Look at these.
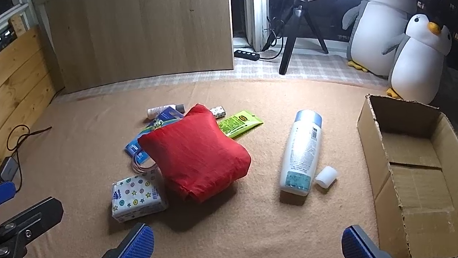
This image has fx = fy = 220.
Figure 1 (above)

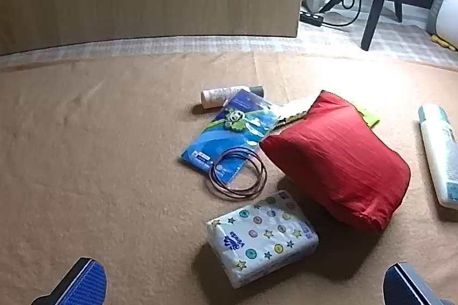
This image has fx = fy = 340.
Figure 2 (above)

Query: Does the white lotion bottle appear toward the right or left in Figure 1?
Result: right
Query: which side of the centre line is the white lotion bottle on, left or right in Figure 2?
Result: right
